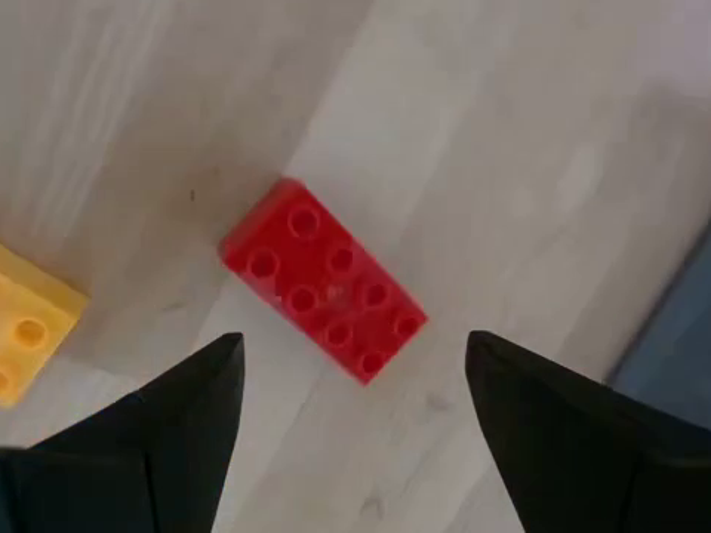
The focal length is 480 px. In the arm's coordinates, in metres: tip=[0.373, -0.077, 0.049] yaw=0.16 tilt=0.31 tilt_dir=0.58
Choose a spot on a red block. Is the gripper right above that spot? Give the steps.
Red block: pixel (323, 279)
Where the gripper would land: (308, 306)
Error right in the image ≈ 0.004 m
Error up in the image ≈ 0.008 m
Image right, in the arm's axes = (cos(yaw), sin(yaw)) = (cos(0.16), sin(0.16)) = (0.987, 0.159)
Image up, in the arm's axes = (-sin(yaw), cos(yaw)) = (-0.159, 0.987)
Move = error right × image right + error up × image up = 0.004 × (0.987, 0.159) + 0.008 × (-0.159, 0.987) = (0.003, 0.009) m
New position = tip + move = (0.373, -0.077) + (0.003, 0.009) = (0.376, -0.068) m
Distance to move = √(0.003² + 0.009²) = 0.009 m
Lined up (within 0.02 m)? 0.009 < 0.02, so yes
